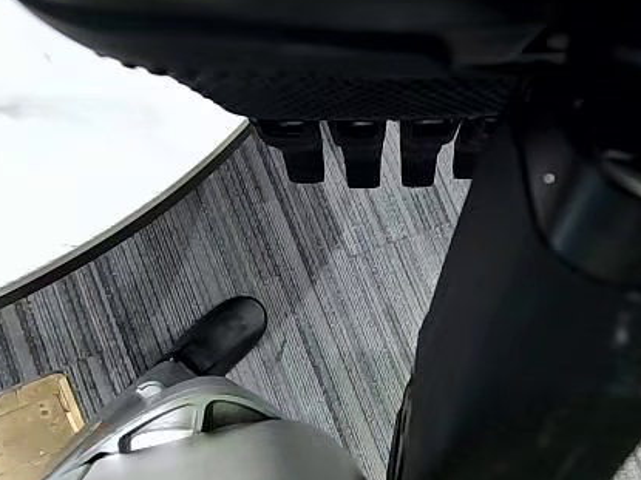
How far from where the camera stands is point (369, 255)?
0.69m

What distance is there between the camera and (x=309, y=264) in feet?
2.21

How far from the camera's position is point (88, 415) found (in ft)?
2.03

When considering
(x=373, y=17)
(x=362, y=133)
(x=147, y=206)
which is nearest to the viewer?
(x=373, y=17)

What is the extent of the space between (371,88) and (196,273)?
24.06 inches

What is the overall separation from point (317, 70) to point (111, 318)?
641mm

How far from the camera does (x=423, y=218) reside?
71.3cm

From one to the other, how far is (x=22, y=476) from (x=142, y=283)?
0.827ft

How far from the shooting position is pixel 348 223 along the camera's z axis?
695mm

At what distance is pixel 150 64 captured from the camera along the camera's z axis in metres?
0.07

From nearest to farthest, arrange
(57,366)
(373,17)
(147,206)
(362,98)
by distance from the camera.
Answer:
(373,17) < (362,98) < (147,206) < (57,366)

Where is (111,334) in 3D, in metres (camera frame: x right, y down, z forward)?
(-0.254, 0.118, 0.635)

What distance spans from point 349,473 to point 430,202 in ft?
2.07

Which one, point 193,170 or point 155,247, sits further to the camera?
point 155,247

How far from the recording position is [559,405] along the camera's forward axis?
0.175ft

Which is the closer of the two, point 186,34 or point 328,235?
point 186,34

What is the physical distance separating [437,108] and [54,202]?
0.827ft

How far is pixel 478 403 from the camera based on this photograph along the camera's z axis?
0.194 feet

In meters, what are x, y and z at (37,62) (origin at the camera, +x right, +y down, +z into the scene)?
(-0.155, -0.099, 0.292)

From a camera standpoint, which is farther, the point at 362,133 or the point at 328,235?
the point at 328,235

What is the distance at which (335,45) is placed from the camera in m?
0.06

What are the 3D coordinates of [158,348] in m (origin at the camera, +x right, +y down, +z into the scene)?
(-0.200, 0.138, 0.635)
